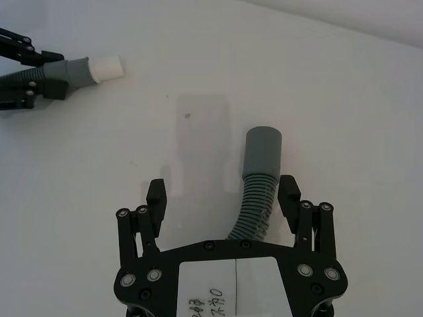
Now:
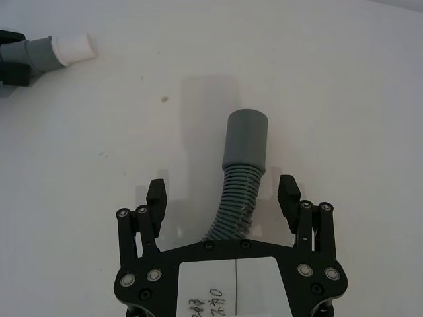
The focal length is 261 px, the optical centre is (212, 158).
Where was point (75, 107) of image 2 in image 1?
[105, 120]
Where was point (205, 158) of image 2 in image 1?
[223, 168]
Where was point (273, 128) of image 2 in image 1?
[284, 144]
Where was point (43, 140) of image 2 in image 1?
[77, 149]
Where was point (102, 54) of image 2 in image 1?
[130, 73]
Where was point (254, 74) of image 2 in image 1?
[267, 96]
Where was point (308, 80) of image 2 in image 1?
[314, 103]
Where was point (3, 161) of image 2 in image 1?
[40, 166]
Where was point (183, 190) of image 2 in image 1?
[204, 196]
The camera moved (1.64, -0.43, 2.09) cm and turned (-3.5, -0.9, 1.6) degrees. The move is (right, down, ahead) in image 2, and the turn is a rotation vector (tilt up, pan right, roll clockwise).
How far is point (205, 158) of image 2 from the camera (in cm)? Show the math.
In image 1: (223, 168)
Lens distortion: small
Corrected for the turn = (223, 168) rotated by (3.5, 0.9, -1.6) degrees = (227, 152)
Parallax in x = 227 - 205 = 22 px
Pixels from centre = 227 - 212 = 15 px
Depth = (focal length * move right - pixels from centre * move ahead) / parallax = (261 * 1.64 - 15 * 2.09) / 22 = (428.04 - 31.35) / 22 = 396.69 / 22 = 18.0 cm
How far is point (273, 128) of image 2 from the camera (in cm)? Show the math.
In image 1: (284, 144)
Lens distortion: small
Corrected for the turn = (284, 144) rotated by (3.5, 0.9, -1.6) degrees = (288, 126)
Parallax in x = 288 - 273 = 15 px
Pixels from centre = 288 - 212 = 76 px
Depth = (focal length * move right - pixels from centre * move ahead) / parallax = (261 * 1.64 - 76 * 2.09) / 15 = (428.04 - 158.84) / 15 = 269.2 / 15 = 17.9 cm
